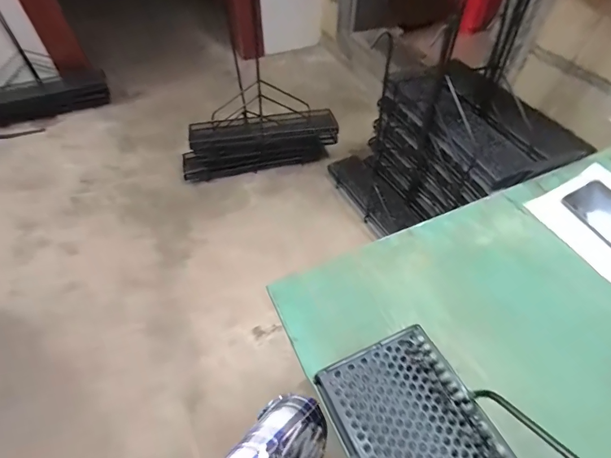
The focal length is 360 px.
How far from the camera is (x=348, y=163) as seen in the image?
1.589 metres

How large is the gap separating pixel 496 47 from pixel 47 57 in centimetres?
218.6

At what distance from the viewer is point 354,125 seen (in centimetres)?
158.4

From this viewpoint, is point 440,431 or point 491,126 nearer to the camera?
point 440,431

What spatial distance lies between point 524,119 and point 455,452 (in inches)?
41.71

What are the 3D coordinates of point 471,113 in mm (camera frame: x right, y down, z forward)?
(560, -389, 1205)

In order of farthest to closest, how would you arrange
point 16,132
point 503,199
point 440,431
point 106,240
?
point 16,132 → point 106,240 → point 503,199 → point 440,431

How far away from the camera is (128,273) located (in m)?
1.361

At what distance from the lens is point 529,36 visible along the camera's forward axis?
45.72 inches

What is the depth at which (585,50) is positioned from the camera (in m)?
1.040

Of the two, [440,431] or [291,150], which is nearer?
[440,431]

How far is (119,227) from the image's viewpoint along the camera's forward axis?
1470 mm

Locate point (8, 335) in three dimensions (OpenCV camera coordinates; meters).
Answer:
(-0.986, 0.354, 1.189)

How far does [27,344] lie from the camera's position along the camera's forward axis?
118.1 centimetres

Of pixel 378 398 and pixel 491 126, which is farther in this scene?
pixel 491 126

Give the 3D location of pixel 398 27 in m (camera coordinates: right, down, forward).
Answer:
(0.573, -1.234, 2.192)

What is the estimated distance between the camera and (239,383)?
102.7 centimetres

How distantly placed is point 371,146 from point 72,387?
55.46 inches

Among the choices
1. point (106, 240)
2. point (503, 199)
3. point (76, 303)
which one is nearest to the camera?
point (503, 199)

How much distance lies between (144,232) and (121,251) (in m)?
0.126

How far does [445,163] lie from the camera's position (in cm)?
118.4

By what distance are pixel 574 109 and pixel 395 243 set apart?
0.957m

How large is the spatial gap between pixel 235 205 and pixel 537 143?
1078 mm
